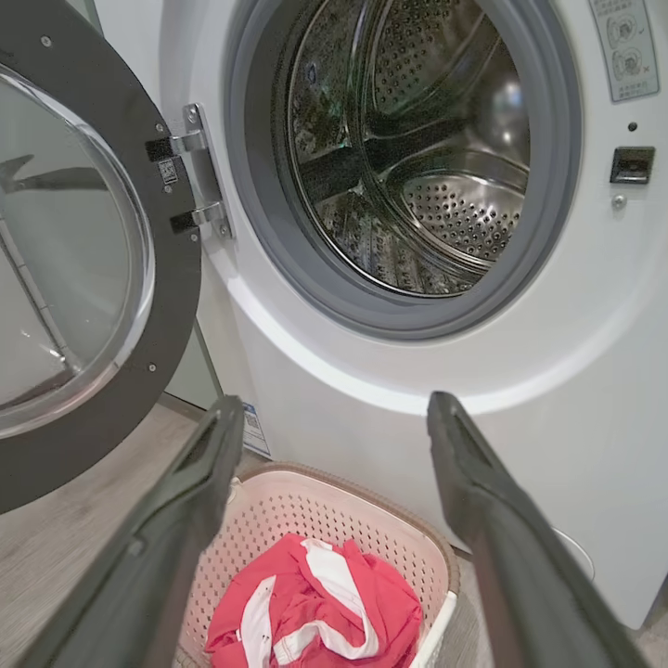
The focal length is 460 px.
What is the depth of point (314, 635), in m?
0.433
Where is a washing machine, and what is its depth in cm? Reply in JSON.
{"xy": [469, 198], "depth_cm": 72.6}
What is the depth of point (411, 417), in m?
0.497
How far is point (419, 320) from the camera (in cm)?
45.1
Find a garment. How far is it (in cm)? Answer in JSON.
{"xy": [317, 609], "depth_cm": 46.0}
